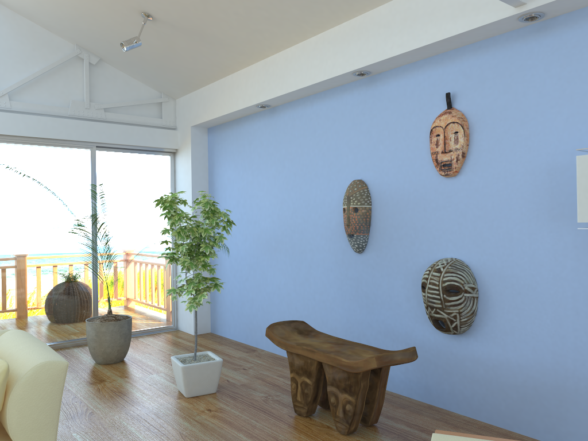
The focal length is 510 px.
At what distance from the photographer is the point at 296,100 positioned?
428 cm

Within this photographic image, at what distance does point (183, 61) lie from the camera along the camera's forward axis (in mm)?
4724

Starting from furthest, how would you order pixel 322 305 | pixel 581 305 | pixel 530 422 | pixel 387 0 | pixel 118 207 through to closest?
1. pixel 118 207
2. pixel 322 305
3. pixel 387 0
4. pixel 530 422
5. pixel 581 305

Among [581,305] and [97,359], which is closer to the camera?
[581,305]

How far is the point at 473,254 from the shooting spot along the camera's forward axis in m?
2.98

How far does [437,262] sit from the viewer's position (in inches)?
122

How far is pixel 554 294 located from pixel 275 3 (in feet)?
8.40

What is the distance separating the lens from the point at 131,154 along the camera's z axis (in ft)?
17.7

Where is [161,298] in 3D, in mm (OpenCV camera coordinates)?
(-1458, 854, 5586)

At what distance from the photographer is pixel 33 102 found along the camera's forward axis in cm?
481

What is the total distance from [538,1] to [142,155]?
4139 mm

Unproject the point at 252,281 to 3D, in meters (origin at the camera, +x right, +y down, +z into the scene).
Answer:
(-0.40, 0.58, 4.84)

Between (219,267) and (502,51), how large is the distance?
11.4 ft

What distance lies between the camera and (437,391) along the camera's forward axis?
10.5 ft

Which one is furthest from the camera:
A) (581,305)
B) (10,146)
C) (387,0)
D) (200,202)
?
(10,146)

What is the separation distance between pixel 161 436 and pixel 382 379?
4.13 feet

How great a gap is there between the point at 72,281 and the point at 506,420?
4001mm

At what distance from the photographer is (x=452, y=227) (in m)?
3.09

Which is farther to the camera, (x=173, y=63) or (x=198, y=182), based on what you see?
(x=198, y=182)

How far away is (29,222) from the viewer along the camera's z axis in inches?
187

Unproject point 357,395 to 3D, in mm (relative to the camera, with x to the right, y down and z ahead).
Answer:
(338, 936, 2716)

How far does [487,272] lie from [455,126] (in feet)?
2.87

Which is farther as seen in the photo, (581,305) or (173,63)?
(173,63)
